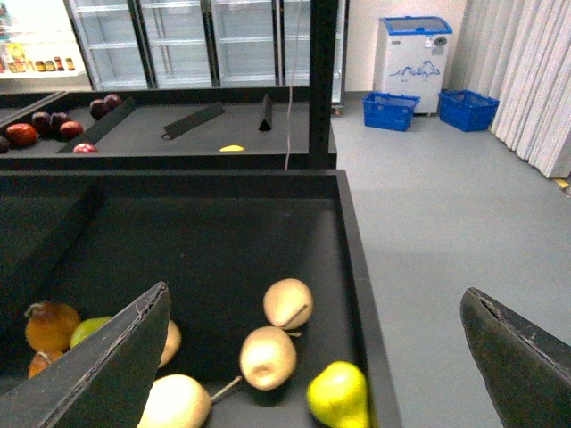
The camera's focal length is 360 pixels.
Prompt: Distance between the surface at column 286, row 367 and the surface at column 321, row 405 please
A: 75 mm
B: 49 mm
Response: A

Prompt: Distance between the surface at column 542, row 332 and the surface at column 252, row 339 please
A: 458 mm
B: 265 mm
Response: A

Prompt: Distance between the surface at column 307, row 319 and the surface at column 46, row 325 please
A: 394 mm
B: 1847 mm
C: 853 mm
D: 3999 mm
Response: A

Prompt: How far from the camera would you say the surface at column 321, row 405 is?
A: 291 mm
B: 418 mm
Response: B

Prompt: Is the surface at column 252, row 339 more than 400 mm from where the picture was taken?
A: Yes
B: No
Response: A

